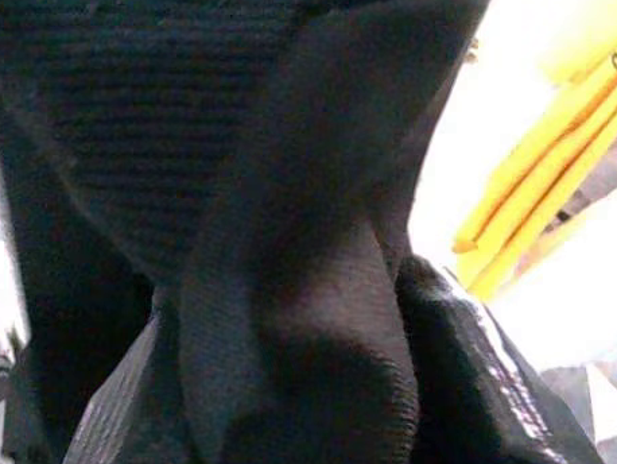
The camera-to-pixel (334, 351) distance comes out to 53mm.
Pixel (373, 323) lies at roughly 56mm from the camera.
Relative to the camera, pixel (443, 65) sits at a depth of 63mm.
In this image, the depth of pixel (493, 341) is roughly 66mm.
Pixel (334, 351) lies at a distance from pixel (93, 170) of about 33mm.
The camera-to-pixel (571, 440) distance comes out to 59mm.
